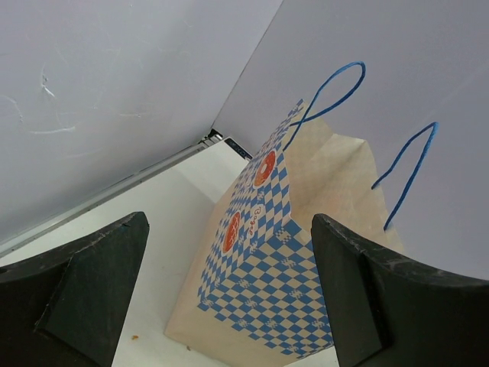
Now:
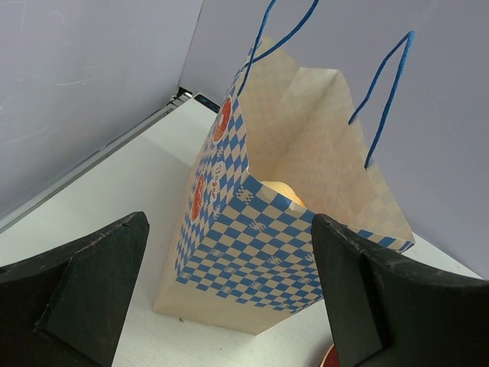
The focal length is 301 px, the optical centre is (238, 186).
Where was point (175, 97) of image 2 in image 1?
[206, 137]
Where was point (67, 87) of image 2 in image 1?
[127, 117]
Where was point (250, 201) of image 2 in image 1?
[288, 241]
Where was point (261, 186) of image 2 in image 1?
[300, 230]
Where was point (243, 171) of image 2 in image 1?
[284, 215]
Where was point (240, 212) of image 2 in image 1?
[275, 250]
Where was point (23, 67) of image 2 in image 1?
[101, 98]
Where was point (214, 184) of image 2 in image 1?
[252, 223]
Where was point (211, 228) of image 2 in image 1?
[245, 261]
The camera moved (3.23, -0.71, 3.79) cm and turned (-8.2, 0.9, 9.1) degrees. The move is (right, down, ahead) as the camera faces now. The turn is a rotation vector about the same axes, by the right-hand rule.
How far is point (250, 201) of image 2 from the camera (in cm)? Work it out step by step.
In image 1: (288, 241)
Lens distortion: small
With the camera's turn undone = (288, 241) rotated by (8.2, -0.9, -9.1) degrees = (287, 189)
Shift in x = 287 - 250 = 37 px
Pixels from centre = 287 - 238 = 49 px
Depth = (focal length × move right - pixels from centre × move ahead) / shift = (301 × 3.23 - 49 × 3.79) / 37 = (972.23 - 185.71) / 37 = 786.52 / 37 = 21.3 cm
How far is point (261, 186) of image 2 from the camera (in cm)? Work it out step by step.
In image 1: (300, 230)
Lens distortion: small
With the camera's turn undone = (300, 230) rotated by (8.2, -0.9, -9.1) degrees = (297, 177)
Shift in x = 297 - 261 = 36 px
Pixels from centre = 297 - 238 = 59 px
Depth = (focal length × move right - pixels from centre × move ahead) / shift = (301 × 3.23 - 59 × 3.79) / 36 = (972.23 - 223.61) / 36 = 748.62 / 36 = 20.8 cm
